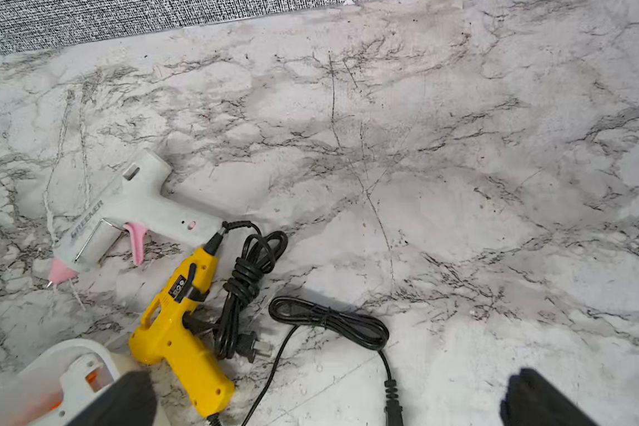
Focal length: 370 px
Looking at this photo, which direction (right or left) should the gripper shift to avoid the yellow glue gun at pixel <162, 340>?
right
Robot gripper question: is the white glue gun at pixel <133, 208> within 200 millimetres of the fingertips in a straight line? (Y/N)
N
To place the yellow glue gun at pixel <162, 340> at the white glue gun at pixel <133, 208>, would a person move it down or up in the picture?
up
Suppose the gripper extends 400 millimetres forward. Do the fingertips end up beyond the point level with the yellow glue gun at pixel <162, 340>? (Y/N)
Y
